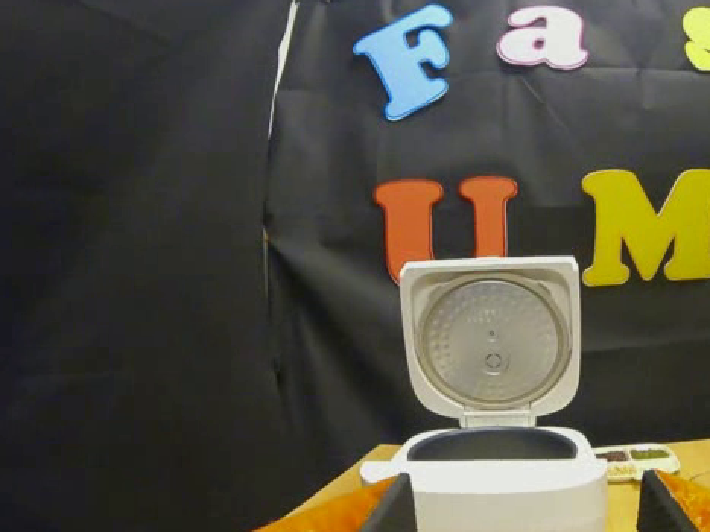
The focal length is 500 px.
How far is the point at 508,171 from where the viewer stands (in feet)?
3.211

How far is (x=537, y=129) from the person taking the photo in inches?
37.72

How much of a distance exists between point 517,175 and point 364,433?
734 mm

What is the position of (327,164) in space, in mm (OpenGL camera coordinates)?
(-74, 260, -1115)

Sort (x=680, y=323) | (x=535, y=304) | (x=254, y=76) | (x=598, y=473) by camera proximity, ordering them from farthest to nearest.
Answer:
(x=254, y=76), (x=680, y=323), (x=535, y=304), (x=598, y=473)

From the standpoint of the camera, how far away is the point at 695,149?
0.821m

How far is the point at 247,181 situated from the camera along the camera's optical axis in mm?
1066

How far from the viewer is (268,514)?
3.190 feet

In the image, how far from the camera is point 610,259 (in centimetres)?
90.2

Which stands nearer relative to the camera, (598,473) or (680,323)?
(598,473)

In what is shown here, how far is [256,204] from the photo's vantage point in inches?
42.83

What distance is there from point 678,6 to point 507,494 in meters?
1.232

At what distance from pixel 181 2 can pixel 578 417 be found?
1.329 m

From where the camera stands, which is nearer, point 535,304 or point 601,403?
point 535,304

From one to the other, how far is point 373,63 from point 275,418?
96.6 cm

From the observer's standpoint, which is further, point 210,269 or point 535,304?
point 210,269

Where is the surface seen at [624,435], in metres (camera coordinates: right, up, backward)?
(0.556, -0.433, -0.880)

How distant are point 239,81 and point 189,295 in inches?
21.00

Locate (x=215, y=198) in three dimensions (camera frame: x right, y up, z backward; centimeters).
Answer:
(-30.4, 15.4, -99.1)

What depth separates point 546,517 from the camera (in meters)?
0.308

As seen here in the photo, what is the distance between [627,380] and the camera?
2.893 feet

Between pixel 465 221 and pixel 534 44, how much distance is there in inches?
19.78

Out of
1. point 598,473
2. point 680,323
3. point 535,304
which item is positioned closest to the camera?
point 598,473
